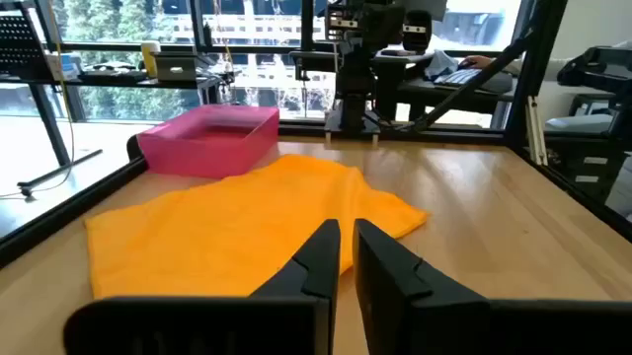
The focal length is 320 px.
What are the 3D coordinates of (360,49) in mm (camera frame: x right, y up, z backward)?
(84, 263, -640)

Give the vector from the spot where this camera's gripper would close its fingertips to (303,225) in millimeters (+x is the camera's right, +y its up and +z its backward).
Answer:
(-29, -38, -299)

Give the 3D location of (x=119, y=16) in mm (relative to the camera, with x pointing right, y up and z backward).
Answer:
(-1948, 1614, -3097)

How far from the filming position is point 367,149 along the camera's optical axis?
0.687 meters

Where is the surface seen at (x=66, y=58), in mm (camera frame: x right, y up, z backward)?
(-1580, 767, -1981)

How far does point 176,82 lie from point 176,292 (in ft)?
6.517

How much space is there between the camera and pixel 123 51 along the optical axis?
3.186 m

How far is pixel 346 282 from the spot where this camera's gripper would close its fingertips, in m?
0.228

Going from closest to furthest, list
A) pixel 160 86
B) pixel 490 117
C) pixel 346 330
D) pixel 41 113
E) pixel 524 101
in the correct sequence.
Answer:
pixel 346 330
pixel 524 101
pixel 490 117
pixel 160 86
pixel 41 113

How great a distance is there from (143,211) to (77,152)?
4041 millimetres

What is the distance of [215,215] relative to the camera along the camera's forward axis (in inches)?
16.81

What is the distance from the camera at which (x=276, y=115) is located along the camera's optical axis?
72.5 cm

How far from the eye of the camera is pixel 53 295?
0.298 m

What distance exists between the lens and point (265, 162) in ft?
2.037

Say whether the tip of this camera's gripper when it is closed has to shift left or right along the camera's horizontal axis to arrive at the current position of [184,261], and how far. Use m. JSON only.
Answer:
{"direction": "left", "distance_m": 0.155}

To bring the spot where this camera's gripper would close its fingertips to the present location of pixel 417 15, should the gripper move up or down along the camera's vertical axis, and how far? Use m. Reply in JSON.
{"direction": "up", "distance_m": 0.300}

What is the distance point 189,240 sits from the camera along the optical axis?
0.379 metres

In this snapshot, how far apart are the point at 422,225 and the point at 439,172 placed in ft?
0.636

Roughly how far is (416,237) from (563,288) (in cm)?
15.0

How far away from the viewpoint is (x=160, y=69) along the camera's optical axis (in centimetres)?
197.0

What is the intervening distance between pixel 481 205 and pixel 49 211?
1.902 ft

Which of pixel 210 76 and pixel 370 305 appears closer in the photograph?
pixel 370 305

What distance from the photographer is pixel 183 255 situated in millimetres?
352

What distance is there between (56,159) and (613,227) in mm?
4330

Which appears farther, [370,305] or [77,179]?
[77,179]

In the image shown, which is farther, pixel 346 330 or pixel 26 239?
pixel 26 239

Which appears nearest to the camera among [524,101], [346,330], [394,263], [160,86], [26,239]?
[394,263]
